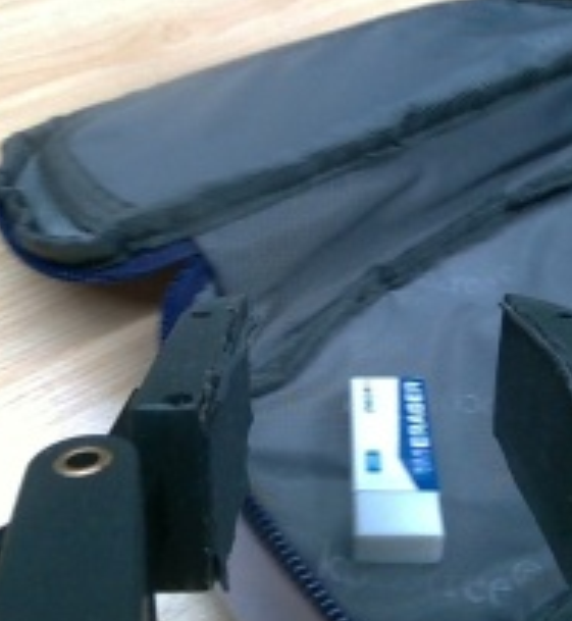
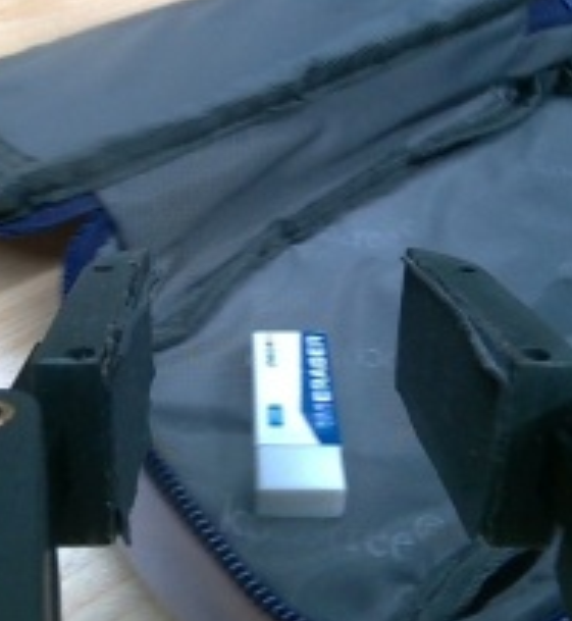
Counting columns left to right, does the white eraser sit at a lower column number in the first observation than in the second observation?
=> No.
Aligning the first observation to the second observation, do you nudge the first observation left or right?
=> Left.
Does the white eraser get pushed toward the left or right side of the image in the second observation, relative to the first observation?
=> Left.
